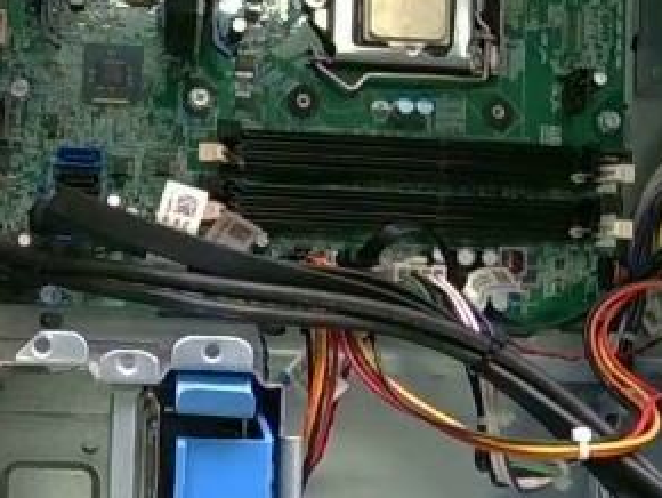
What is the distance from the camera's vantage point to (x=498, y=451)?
269 mm

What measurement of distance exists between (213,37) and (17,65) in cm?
7.4

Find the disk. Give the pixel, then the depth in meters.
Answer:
(215, 469), 0.188 meters

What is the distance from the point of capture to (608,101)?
0.375m

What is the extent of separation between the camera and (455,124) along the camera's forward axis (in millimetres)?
360

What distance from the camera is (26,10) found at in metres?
0.330

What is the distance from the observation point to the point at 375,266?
13.17 inches

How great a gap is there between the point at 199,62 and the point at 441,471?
0.604ft

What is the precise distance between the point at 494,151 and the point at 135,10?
14.4 cm

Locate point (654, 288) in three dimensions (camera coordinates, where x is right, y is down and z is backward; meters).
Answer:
(0.110, 0.015, -0.333)

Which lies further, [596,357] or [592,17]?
[592,17]

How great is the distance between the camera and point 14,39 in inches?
12.88

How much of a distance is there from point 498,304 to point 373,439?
7.1cm

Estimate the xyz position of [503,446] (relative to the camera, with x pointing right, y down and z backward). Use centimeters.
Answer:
(4.9, 5.7, -26.7)

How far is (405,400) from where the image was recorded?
0.909 feet

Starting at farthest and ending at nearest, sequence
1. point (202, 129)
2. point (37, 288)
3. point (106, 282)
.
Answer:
point (202, 129) → point (37, 288) → point (106, 282)

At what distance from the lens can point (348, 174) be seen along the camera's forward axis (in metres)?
0.343
